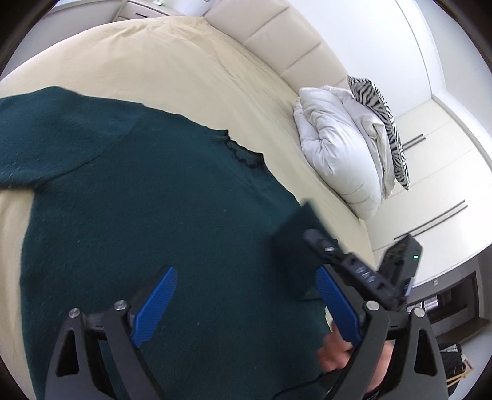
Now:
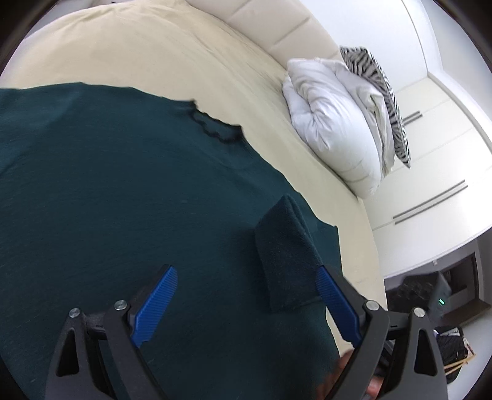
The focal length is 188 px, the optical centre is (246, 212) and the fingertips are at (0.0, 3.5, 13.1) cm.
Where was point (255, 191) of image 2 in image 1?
[273, 207]
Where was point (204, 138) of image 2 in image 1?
[235, 162]
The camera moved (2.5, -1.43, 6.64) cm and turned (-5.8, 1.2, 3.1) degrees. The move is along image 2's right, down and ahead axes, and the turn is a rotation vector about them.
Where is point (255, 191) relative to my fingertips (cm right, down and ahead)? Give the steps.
Same point in image 1: (273, 207)
Lens distortion: too large to triangulate
Estimated depth ≈ 25.4 cm
Right of the camera = (x - centre x) × depth / focal length = (255 - 246) × 25.4 / 188 = 1.2 cm
Down from the camera = (y - centre y) × depth / focal length = (191 - 212) × 25.4 / 188 = -2.8 cm
Offset = (right, down, depth) - fingertips = (1.2, -2.8, 25.4) - (0.0, 3.5, 13.1) = (1.2, -6.3, 12.3) cm
Between the fingers? no
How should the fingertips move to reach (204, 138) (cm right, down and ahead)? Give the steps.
Same point in image 1: (235, 162)
Lens distortion: too large to triangulate
Estimated depth ≈ 22.1 cm
Right of the camera ≈ -5.3 cm
Down from the camera ≈ -9.5 cm
Offset = (right, down, depth) - fingertips = (-5.3, -9.5, 22.1) - (0.0, 3.5, 13.1) = (-5.3, -13.0, 9.0) cm
Between the fingers? no
